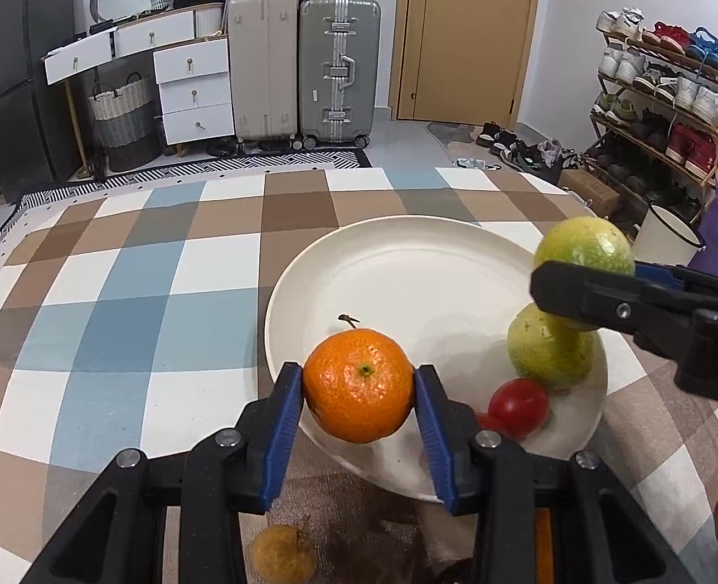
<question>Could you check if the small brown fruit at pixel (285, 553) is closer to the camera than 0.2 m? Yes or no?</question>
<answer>yes</answer>
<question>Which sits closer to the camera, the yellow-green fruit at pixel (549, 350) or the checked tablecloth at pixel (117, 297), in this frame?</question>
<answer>the yellow-green fruit</answer>
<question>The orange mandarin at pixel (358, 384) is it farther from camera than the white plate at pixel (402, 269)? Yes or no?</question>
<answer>no</answer>
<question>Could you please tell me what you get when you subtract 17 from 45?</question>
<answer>Subtracting 17 from 45 gives 28.</answer>
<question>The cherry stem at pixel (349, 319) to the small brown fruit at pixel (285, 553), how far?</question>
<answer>0.144 m</answer>
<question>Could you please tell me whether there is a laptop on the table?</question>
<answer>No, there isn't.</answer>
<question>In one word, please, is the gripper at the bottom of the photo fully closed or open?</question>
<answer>Open</answer>
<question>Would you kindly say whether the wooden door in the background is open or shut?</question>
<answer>It is shut.</answer>
